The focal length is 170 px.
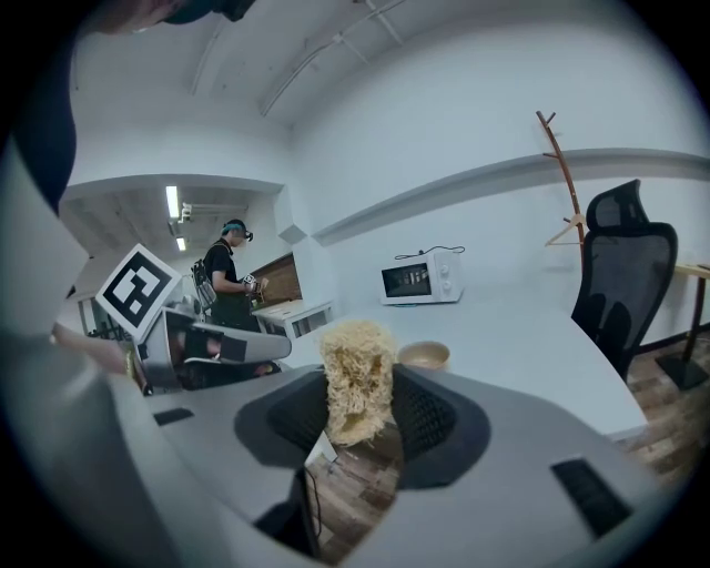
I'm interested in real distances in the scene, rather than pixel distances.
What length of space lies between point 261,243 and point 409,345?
3.268 m

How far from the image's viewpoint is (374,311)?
921 mm

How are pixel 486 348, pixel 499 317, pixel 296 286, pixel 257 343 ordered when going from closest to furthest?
pixel 257 343 → pixel 486 348 → pixel 499 317 → pixel 296 286

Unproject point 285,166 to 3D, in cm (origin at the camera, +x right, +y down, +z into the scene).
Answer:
(-91.1, -138.8, 168.3)

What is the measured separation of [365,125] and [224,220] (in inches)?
162.86

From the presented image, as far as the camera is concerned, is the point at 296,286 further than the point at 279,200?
Yes

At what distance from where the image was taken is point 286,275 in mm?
2620

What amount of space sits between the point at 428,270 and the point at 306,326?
181.6 cm

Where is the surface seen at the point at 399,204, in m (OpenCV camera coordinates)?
(0.316, -0.637, 1.285)

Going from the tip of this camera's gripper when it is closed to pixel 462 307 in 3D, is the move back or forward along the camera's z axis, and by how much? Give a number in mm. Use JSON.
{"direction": "forward", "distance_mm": 556}

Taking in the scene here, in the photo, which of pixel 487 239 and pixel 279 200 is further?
pixel 279 200

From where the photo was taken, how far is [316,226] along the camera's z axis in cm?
172.3

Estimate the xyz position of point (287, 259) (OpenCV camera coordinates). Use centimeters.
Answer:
(-116.3, -36.6, 251.1)

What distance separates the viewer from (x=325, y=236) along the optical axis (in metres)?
1.869

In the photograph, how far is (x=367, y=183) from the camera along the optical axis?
126.8 cm

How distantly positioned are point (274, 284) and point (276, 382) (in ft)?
10.680

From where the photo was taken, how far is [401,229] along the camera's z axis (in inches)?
51.98

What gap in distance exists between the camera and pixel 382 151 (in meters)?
1.131

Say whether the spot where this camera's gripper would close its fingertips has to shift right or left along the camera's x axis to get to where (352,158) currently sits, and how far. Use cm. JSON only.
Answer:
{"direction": "left", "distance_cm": 7.5}

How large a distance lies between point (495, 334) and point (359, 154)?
1577mm

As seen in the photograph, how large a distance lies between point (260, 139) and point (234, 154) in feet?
1.412

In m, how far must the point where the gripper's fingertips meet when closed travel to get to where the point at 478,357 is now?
0.374

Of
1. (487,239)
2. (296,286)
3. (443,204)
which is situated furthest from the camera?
(296,286)

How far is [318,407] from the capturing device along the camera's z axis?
0.287 ft

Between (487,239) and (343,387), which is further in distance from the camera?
(487,239)

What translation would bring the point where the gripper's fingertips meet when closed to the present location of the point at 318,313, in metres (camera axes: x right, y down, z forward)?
(-0.487, 0.312, 1.793)

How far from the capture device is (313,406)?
8.2 cm
